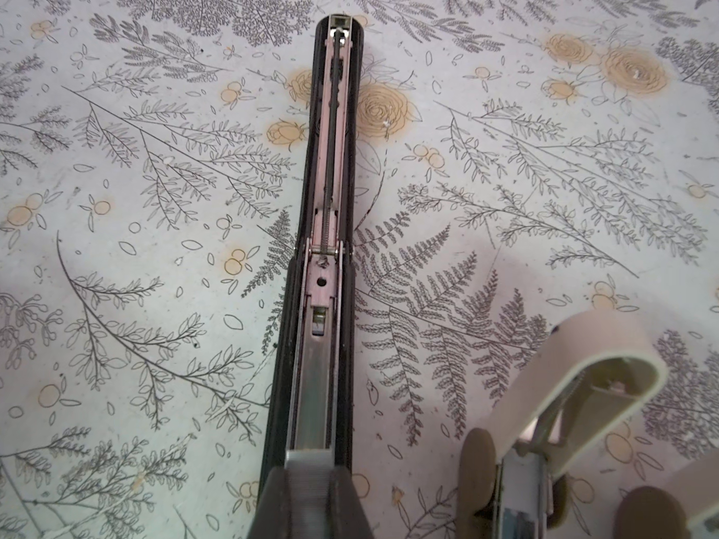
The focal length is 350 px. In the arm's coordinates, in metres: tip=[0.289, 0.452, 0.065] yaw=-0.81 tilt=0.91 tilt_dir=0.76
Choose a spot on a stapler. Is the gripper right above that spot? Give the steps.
Stapler: at (594, 373)
Going straight down, the gripper lands at: (307, 490)
Error right in the image ≈ 0.076 m
Error up in the image ≈ 0.026 m
Image right, in the arm's axes = (cos(yaw), sin(yaw)) = (cos(-0.81), sin(-0.81)) = (0.689, -0.724)
Image up, in the arm's axes = (-sin(yaw), cos(yaw)) = (0.724, 0.689)
Move = error right × image right + error up × image up = 0.076 × (0.689, -0.724) + 0.026 × (0.724, 0.689) = (0.071, -0.037) m
Goal = tip + move = (0.289, 0.452) + (0.071, -0.037) = (0.360, 0.415) m
Length of the move = √(0.071² + (-0.037)²) = 0.080 m
Lined up (within 0.02 m)? 0.080 ≥ 0.02, so no
